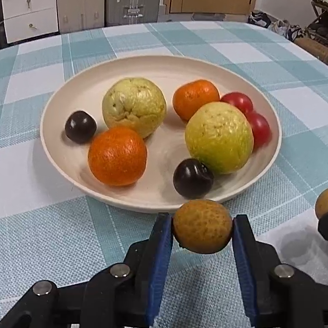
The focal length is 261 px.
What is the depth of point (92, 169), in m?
0.16
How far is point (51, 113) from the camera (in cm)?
18.8
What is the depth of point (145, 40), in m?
0.38
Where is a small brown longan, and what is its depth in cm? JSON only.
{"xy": [203, 232], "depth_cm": 11.2}
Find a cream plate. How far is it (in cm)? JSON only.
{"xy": [57, 125], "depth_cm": 19.1}
